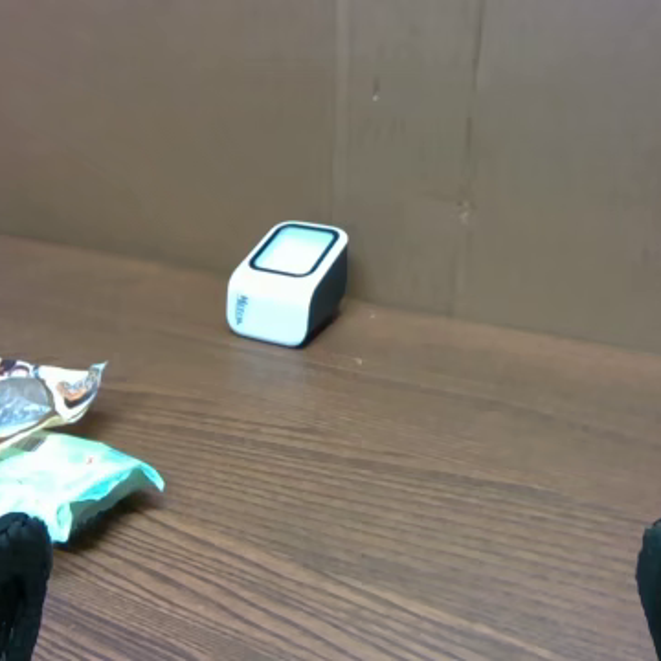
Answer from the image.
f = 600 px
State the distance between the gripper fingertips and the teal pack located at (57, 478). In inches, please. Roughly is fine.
12 inches
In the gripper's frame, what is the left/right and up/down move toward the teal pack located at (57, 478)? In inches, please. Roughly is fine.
left by 7 inches, down by 6 inches
